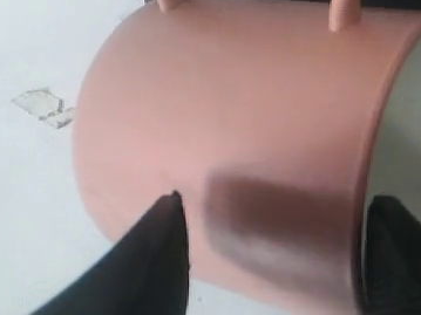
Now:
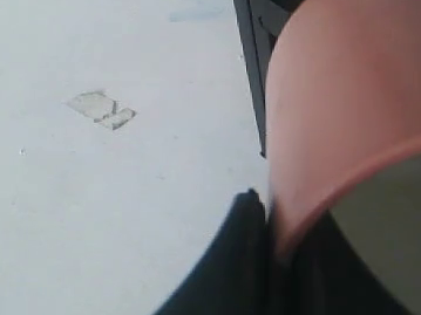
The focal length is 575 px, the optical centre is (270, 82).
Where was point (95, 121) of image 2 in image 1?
[40, 119]
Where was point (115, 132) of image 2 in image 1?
[60, 131]
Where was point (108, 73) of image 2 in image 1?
[55, 71]
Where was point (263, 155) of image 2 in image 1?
hidden
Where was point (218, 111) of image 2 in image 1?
hidden
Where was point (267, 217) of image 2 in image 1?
on the gripper
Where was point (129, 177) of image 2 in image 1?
[72, 175]
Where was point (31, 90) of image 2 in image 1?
out of view
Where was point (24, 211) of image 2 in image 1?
out of view
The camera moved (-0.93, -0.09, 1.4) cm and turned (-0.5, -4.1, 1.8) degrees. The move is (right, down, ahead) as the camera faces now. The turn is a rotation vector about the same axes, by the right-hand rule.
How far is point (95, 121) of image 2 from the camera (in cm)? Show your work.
Same point in image 1: (40, 119)
Lens distortion: small
With the camera's turn undone = (40, 119) rotated by (0.5, 4.1, -1.8) degrees = (88, 119)
Shift in x = 88 - 95 = -7 px, too small to triangulate
Depth by eye: about 43.2 cm
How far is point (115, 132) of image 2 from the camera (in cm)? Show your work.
Same point in image 1: (60, 131)
Lens distortion: small
With the camera's turn undone = (60, 131) rotated by (0.5, 4.1, -1.8) degrees = (107, 131)
Shift in x = 107 - 115 = -8 px, too small to triangulate
Depth by eye: about 42.5 cm
